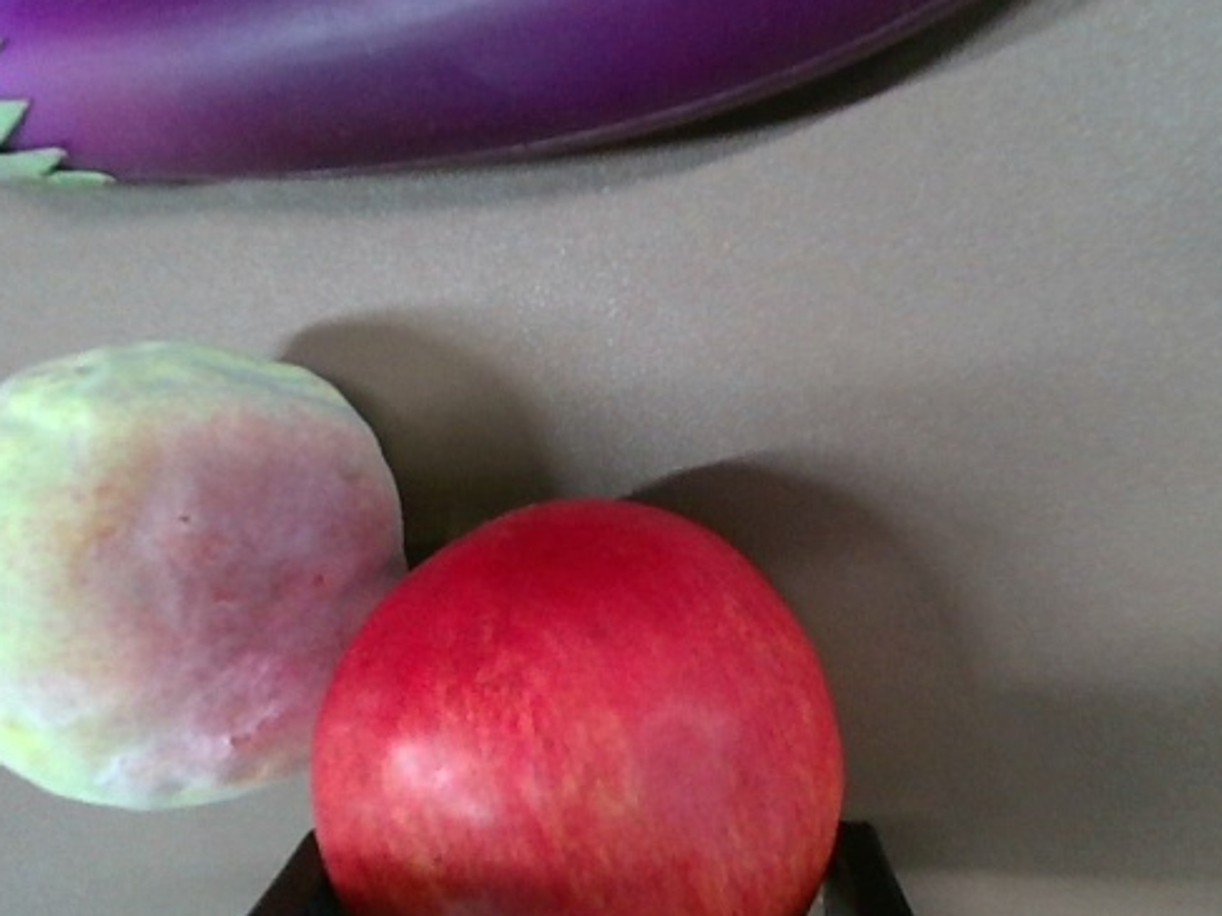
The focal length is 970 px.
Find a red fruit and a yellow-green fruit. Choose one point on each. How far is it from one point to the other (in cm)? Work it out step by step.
Red fruit: at (578, 751), depth ≈ 10.8 cm
Yellow-green fruit: at (141, 555), depth ≈ 12.4 cm
Gap across the image ≈ 6.1 cm
Depth gap = 12.4 − 10.8 = 1.6 cm
Distance = √(gap across the image² + depth gap²) = √(6.1² + 1.6²) = 6.3 cm
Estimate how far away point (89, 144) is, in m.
0.155
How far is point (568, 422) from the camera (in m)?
0.171
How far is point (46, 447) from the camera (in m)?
0.122
